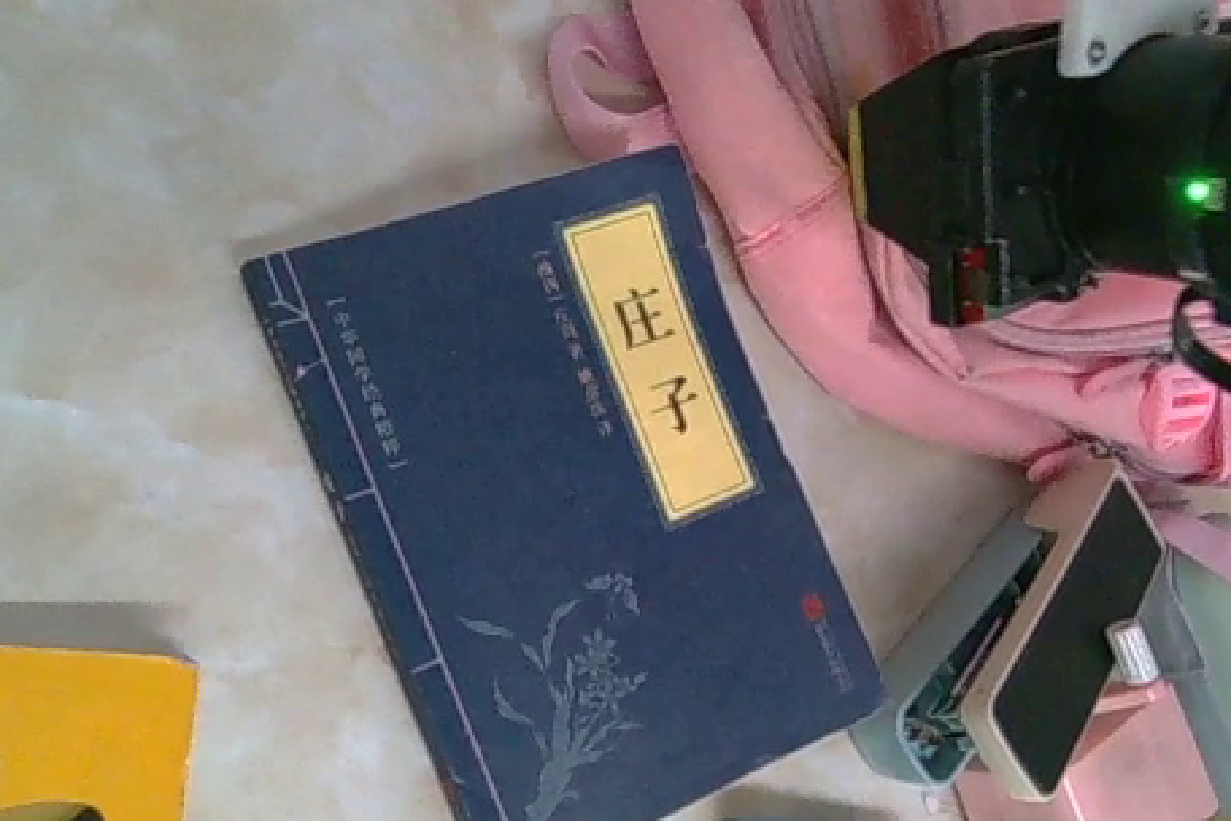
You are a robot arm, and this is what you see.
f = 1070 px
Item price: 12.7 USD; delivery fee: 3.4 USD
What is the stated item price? The stated item price is 12.7 USD.
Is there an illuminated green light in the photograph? Yes, there is.
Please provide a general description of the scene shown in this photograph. A dark blue book with a yellow title panel and a pale floral design lies on a light, mottled surface. Pink fabric with straps and zips is behind it, and an open, pale case-like object is to its right. A black device with a small green light is at the upper right, and part of a yellow-orange object appears at the lower left.
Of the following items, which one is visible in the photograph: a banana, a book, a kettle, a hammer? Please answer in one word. Book
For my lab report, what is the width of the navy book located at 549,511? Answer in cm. 13.2
